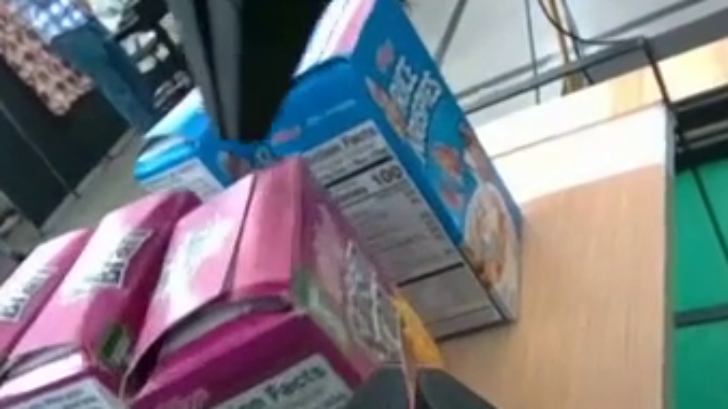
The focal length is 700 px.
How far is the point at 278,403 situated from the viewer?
5.55 inches

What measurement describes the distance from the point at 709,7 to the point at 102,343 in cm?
262.2

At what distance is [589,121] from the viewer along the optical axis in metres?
0.351

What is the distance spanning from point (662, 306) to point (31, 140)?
549.0 centimetres

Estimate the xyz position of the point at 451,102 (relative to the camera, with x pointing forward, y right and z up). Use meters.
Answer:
(0.287, 0.035, 0.040)

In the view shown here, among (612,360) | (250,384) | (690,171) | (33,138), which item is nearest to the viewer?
(250,384)

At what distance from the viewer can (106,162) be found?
5392 millimetres

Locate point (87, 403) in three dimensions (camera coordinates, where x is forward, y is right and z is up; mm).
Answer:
(159, -66, -47)

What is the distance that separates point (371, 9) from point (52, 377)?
0.158 meters

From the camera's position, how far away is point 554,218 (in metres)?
0.305

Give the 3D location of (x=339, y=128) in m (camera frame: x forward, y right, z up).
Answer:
(0.233, -0.008, 0.025)

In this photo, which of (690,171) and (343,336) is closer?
(343,336)

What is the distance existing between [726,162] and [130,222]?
1.432 ft

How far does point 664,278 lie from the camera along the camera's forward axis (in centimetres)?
24.6

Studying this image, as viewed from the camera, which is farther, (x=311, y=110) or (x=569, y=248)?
(x=569, y=248)

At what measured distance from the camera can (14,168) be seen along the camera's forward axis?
195.53 inches

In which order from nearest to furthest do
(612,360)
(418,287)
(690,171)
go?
(612,360)
(418,287)
(690,171)

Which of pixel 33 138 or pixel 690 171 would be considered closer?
pixel 690 171

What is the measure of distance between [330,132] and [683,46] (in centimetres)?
231.6

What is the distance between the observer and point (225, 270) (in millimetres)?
138

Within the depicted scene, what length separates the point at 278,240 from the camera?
0.475 feet

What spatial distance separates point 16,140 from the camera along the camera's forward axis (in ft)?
16.434

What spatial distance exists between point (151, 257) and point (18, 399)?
48mm
